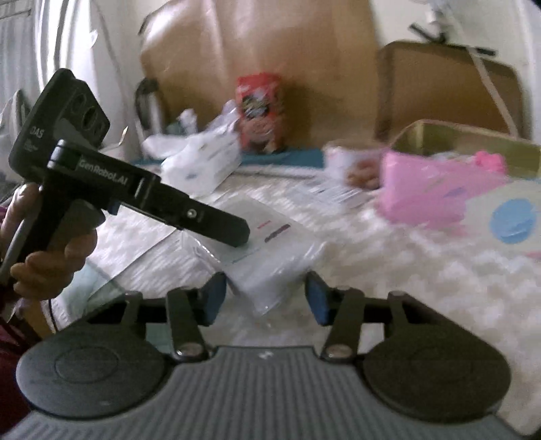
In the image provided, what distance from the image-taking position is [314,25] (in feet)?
1.443

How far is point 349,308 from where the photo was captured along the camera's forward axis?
0.249 feet

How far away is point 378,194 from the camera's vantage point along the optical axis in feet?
0.870

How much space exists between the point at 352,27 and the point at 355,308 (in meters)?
0.574

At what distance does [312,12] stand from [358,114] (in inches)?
10.65

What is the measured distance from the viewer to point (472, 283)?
0.408ft

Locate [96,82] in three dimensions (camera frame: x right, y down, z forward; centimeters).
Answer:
(-58.7, -45.6, 62.4)

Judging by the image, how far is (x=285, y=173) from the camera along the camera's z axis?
37.8cm

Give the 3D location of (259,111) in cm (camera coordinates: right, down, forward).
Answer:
(-1.3, -22.1, 50.2)

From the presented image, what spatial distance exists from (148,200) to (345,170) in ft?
0.797

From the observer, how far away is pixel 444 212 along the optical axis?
17.6 centimetres

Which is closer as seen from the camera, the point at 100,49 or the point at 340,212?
the point at 340,212

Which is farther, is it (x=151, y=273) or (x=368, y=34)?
(x=368, y=34)

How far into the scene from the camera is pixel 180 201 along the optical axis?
0.106m

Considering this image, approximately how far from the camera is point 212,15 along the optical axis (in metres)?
0.516

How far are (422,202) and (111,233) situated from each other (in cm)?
35.2

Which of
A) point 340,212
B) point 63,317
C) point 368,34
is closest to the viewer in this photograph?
point 63,317
